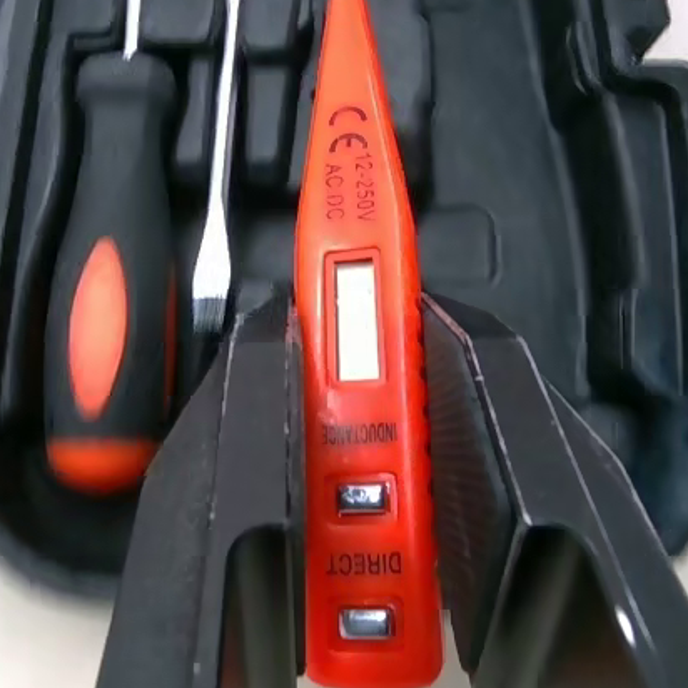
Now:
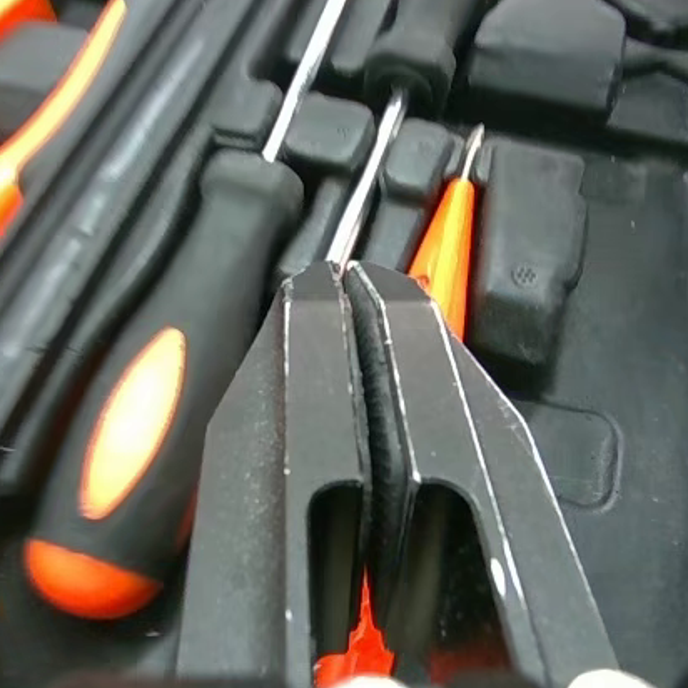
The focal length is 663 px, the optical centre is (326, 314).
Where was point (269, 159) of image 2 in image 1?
[132, 54]
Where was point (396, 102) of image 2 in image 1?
out of view
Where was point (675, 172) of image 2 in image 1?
out of view
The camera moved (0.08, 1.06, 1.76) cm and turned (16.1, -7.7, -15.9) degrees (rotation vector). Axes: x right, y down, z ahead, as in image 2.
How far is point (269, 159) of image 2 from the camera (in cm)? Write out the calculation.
Match in image 1: (132, 54)
Lens distortion: small
Corrected for the turn = (132, 54) rotated by (-16.1, 7.7, 15.9) degrees = (282, 227)
Parallax in y = 227 - 159 = 68 px
Pixels from centre = 227 - 314 = -87 px
Depth = (focal length * move down - pixels from centre * move ahead) / parallax = (663 * 1.06 - (-87) * 1.76) / 68 = (702.78 - (-153.12)) / 68 = 855.9 / 68 = 12.6 cm
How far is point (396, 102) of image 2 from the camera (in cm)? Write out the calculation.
Match in image 1: out of view, so can't triangulate
Depth by eye ≈ 14.4 cm
